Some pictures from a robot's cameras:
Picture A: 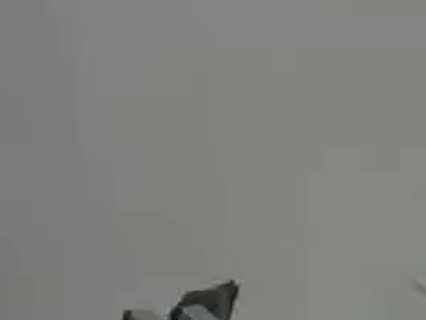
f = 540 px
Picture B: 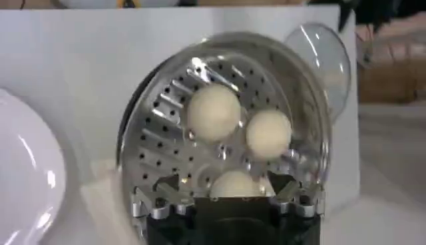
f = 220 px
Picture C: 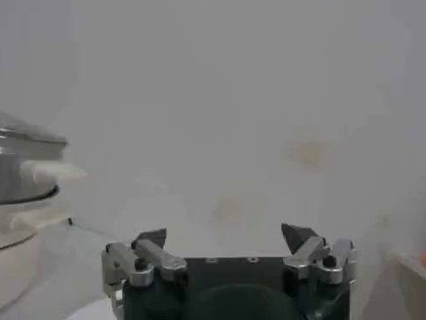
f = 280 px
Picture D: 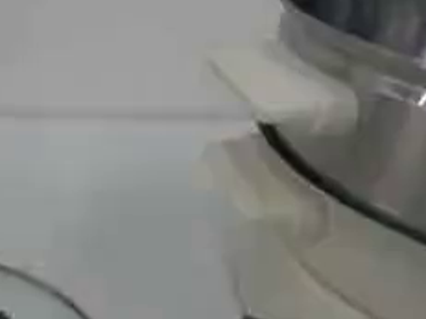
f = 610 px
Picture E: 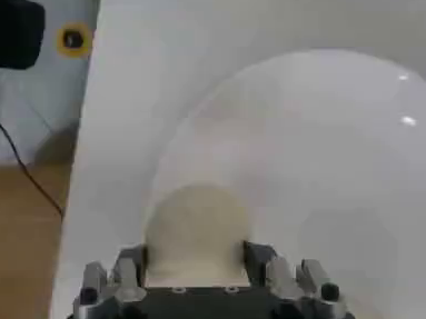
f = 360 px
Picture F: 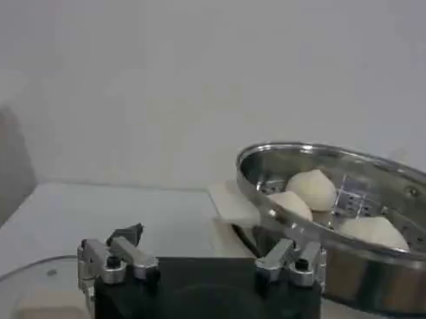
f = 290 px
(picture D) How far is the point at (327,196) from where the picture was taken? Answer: 30.3 cm
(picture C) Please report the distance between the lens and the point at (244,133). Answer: 66.9 cm
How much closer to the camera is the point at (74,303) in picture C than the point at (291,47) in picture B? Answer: 14.8 cm
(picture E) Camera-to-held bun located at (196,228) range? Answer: 19.5 cm
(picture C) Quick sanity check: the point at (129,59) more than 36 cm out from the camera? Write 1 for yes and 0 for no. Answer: 1
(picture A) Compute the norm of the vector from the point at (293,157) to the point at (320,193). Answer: 5.6 cm
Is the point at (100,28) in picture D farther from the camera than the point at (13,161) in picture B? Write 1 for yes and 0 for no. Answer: 1
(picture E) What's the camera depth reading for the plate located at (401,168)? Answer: 33.1 cm
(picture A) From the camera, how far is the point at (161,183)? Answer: 65.6 cm
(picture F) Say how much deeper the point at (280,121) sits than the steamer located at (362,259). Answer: 44.7 cm
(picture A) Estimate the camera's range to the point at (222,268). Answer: 66.2 cm
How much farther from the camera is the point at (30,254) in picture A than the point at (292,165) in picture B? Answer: 30.0 cm
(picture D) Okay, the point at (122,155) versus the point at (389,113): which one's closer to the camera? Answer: the point at (389,113)
